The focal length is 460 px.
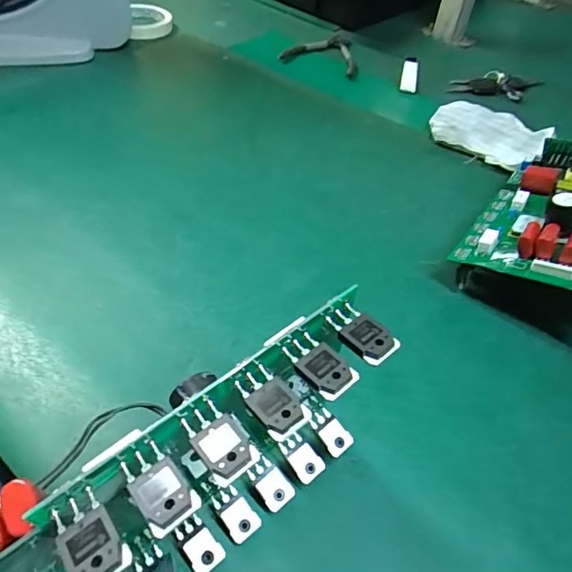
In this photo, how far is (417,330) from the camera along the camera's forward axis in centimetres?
35.8

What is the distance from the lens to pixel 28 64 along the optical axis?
578 mm

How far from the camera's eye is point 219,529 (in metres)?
0.240

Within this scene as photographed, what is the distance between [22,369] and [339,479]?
214 mm

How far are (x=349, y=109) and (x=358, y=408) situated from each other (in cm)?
41.4

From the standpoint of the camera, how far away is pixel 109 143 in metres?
0.508

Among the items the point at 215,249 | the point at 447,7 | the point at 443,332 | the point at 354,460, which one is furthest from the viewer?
the point at 447,7

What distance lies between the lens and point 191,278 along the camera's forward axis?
0.371 metres

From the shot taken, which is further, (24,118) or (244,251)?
(24,118)

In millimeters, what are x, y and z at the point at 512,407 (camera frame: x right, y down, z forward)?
(156, 84, 319)

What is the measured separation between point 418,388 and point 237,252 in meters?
0.184

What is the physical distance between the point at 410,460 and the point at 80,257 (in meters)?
0.292

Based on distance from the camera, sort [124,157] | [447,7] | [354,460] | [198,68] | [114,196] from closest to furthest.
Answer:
[354,460] → [114,196] → [124,157] → [198,68] → [447,7]

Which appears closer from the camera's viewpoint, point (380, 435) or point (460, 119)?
point (380, 435)

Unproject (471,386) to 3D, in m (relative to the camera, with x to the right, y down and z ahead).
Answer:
(0.132, 0.071, 0.328)

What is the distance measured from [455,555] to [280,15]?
82.6 centimetres

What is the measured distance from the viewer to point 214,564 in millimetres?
231

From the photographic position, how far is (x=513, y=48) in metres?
0.805

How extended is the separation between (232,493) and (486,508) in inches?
5.92

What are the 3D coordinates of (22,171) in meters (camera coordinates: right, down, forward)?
(-0.258, -0.112, 0.452)

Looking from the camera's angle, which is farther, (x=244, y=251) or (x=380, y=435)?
(x=244, y=251)

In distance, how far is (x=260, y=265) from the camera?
388 mm

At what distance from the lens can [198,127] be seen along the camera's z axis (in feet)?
1.803
